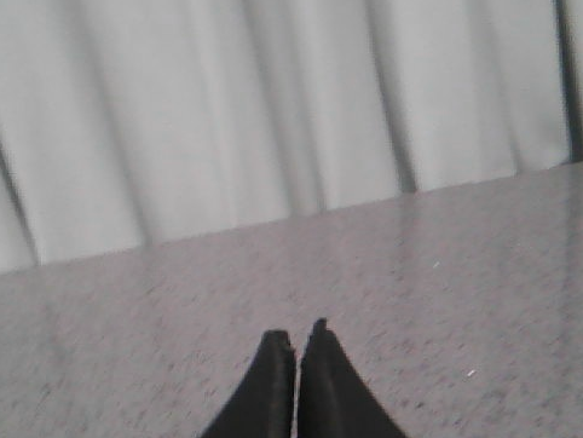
Q: Which lies at the greater depth: the spot at pixel (12, 128) or the spot at pixel (468, 24)?
A: the spot at pixel (468, 24)
Q: Which sits closer to the camera, the spot at pixel (399, 121) or the spot at pixel (167, 19), in this frame?
A: the spot at pixel (167, 19)
Q: Find out if the spot at pixel (263, 433) is farther than 20 centimeters from the camera
Yes or no?
A: no
Q: Please estimate how far the spot at pixel (399, 121) lies from the spot at pixel (235, 3).
A: 22.8 centimeters
Q: Could you work out the distance between the spot at pixel (263, 433) and the spot at pixel (167, 19)?
A: 56.0 centimeters
Q: between the spot at pixel (174, 405) and the spot at pixel (235, 3) which is further from camera
A: the spot at pixel (235, 3)
Q: How far is it from the spot at pixel (468, 24) over to the spot at pixel (12, 128)?
A: 46.7 centimeters
